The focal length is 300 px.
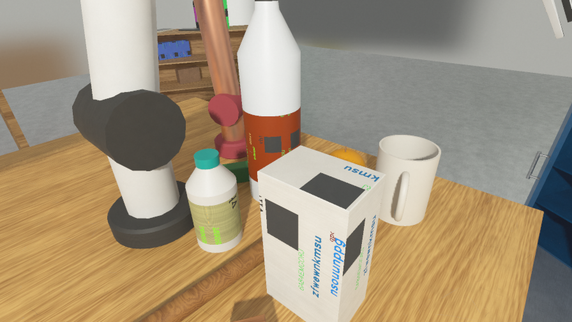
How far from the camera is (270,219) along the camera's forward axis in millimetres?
287

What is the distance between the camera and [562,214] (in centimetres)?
117.2

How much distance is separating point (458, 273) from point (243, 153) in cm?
42.5

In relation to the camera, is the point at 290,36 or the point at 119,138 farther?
the point at 290,36

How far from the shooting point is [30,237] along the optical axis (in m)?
0.443

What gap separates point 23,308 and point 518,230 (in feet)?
2.104

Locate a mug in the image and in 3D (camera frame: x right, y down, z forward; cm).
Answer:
[406, 170], at (16.0, 1.3, 40.2)

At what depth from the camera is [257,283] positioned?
0.365m

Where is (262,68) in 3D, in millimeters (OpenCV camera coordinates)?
(-31, -119, 387)

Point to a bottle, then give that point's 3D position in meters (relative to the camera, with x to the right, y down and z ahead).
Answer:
(214, 203), at (-0.088, 0.052, 0.369)

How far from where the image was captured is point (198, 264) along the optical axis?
39.3cm

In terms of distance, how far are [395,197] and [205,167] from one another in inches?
10.37

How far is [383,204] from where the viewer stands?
1.465ft

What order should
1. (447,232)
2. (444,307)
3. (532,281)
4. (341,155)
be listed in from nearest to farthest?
(444,307) → (447,232) → (341,155) → (532,281)

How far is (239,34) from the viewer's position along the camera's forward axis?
6.386ft

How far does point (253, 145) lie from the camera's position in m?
0.453

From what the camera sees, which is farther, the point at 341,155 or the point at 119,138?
the point at 341,155

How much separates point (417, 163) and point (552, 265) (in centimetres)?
124.4

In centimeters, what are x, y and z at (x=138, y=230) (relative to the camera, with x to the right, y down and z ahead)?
(-19.6, 9.3, 40.1)

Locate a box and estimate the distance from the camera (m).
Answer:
(318, 232), 0.249 m
